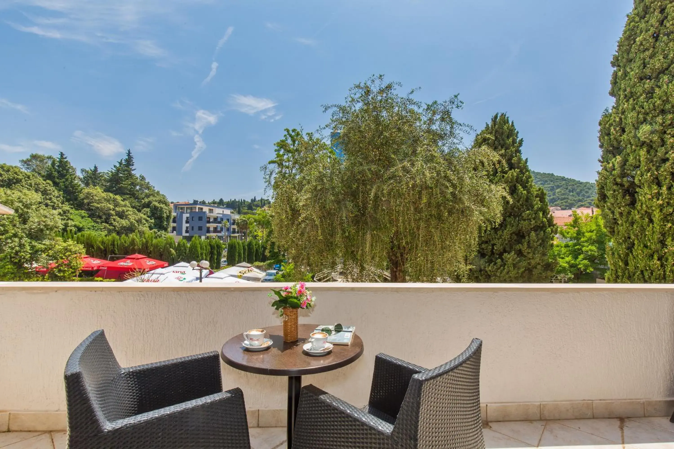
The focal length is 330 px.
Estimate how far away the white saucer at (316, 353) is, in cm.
151.1
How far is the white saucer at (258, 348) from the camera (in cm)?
156.9
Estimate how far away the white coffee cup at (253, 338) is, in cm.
159.5
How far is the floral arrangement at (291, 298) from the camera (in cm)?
166.4
